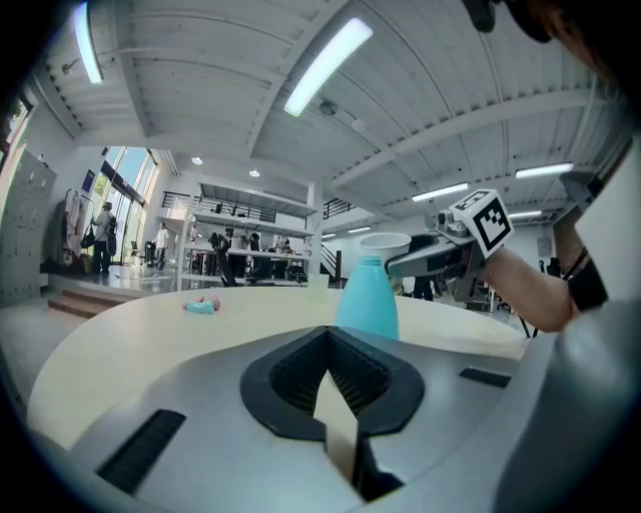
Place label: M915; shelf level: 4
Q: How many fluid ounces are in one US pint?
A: 16 fluid ounces
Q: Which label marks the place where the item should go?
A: The item should go to the place labelled M915.
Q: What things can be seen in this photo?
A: There is a round pale table, a turquoise bottle-shaped object, a small pink and turquoise item, white shelves, ceiling lights, a few people, and a person's arm with a gripper device.
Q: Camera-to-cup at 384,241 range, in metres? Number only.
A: 0.24
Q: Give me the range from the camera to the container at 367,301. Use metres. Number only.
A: 0.15
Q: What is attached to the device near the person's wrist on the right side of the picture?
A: A black and white square marker
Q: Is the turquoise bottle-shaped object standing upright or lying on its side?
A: It is standing upright.
